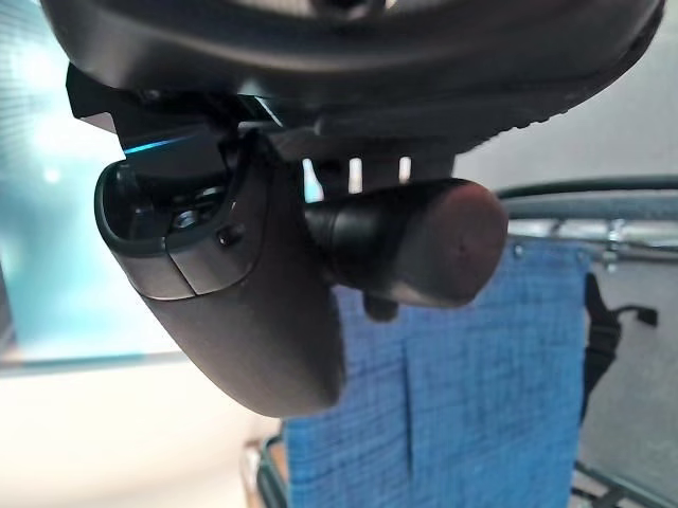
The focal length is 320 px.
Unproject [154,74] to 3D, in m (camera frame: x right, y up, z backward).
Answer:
(-0.025, 0.026, -0.044)

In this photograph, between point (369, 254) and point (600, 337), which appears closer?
point (369, 254)

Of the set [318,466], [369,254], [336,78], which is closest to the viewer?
[336,78]

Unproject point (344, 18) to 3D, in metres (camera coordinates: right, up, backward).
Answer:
(0.001, 0.029, -0.038)

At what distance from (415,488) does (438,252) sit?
0.277 meters

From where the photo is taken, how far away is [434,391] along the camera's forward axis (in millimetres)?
277

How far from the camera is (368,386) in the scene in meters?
0.242

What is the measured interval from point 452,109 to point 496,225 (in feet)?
0.092

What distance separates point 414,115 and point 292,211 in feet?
0.094

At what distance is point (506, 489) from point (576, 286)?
241 millimetres

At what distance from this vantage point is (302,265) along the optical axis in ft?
0.218

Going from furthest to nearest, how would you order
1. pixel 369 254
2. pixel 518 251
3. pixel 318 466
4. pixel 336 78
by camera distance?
pixel 518 251 → pixel 318 466 → pixel 369 254 → pixel 336 78

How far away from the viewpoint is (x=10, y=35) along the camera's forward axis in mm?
916

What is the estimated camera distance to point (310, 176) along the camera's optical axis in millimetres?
119

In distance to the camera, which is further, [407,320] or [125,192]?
[407,320]

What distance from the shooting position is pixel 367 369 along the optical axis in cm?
24.3

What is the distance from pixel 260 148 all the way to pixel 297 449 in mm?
209

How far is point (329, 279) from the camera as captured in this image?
3.18 inches

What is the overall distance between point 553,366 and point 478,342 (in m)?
0.132

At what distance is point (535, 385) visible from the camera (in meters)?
0.348

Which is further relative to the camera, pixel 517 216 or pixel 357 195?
pixel 517 216

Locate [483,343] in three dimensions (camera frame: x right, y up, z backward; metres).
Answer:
(0.145, -0.079, -0.311)

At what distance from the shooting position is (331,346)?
0.077 m
